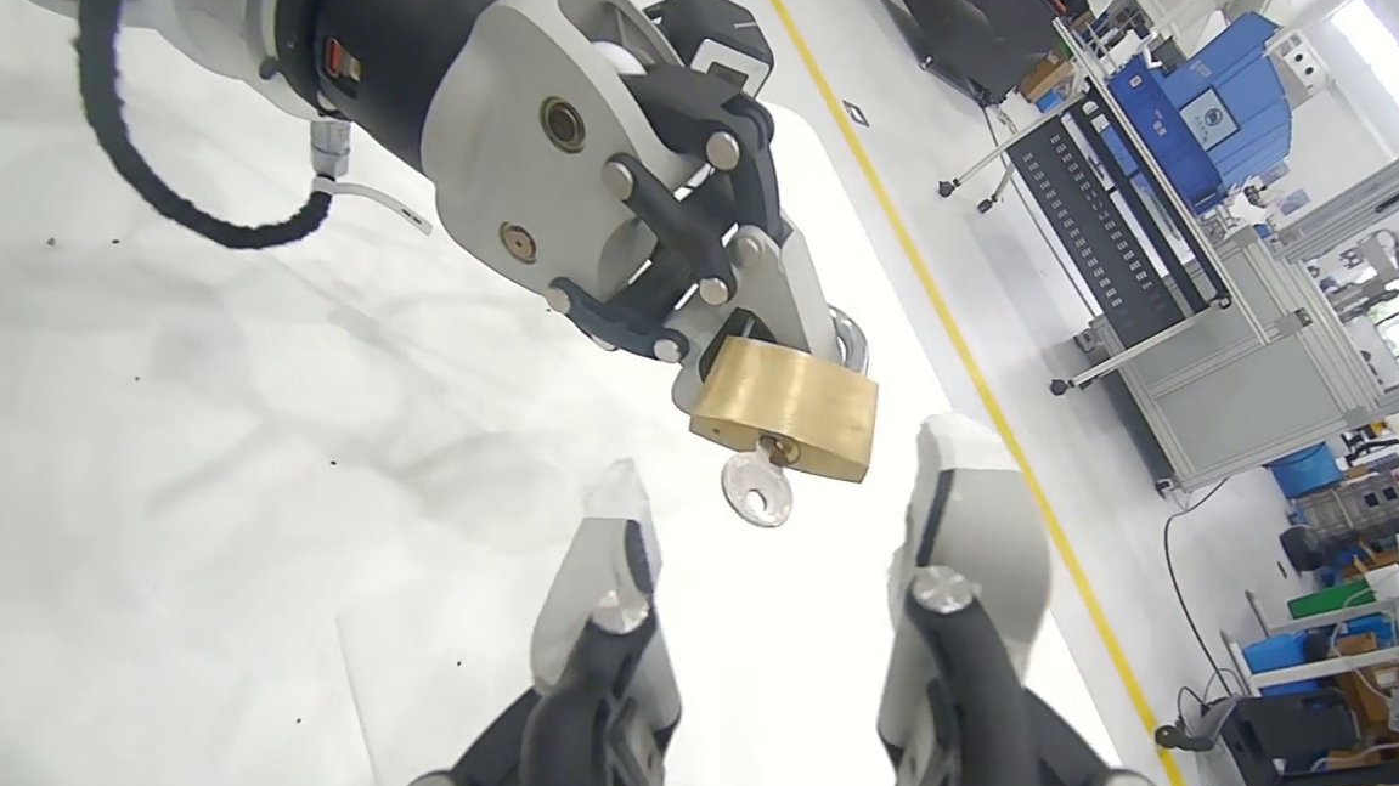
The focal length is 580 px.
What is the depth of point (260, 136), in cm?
25.4
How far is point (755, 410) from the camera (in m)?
0.148
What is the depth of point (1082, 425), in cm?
249.7
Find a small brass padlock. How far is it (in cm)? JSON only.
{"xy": [810, 410], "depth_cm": 15.1}
